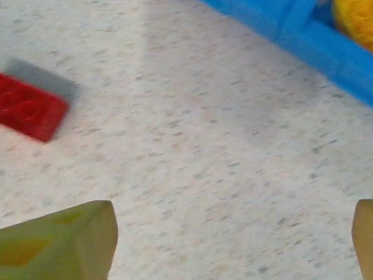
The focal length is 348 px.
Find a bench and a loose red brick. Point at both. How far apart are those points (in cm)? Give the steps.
Bench: pixel (211, 140), depth ~ 24.3 cm
Loose red brick: pixel (11, 103), depth ~ 23.1 cm
Offset across the image ~ 13.6 cm
Depth offset = 24.3 - 23.1 = 1.2 cm
Total distance = sqrt(offset across the image**2 + depth offset**2) = sqrt(13.6**2 + 1.2**2) = 13.7 cm
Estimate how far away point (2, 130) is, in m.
0.247
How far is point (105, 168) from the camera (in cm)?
23.8
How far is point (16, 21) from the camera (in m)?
0.275
